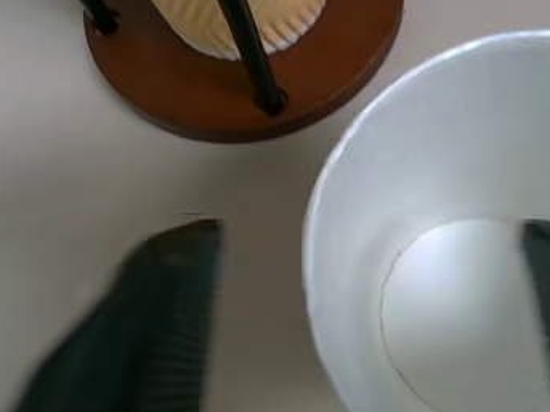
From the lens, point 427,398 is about 0.148 meters away.
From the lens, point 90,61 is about 0.210 meters away.
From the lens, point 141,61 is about 0.201 meters away.
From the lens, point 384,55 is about 0.198 meters away.
